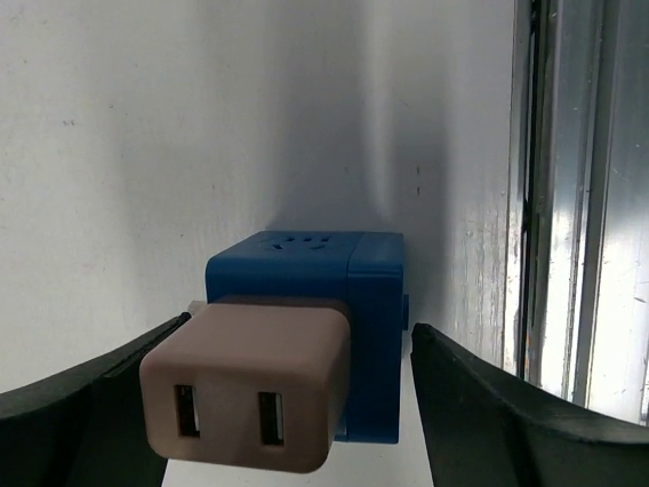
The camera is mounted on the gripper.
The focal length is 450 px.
Input: From the camera's view, to catch the blue adapter at (x=368, y=332) before it topples sideways into the aluminium rail at (x=597, y=229), put the support on its left or right side?
Output: right
Input: If a strip of tape covers one side edge of the picture far enough to hide the blue adapter at (x=368, y=332) but not the aluminium rail at (x=597, y=229), which edge is it on: right or left?
Output: left
Input: A scanner reads this picture one horizontal line at a time, beginning with the top line. Which of the blue adapter at (x=368, y=332) or the aluminium rail at (x=597, y=229) does it reach first?
Output: the aluminium rail
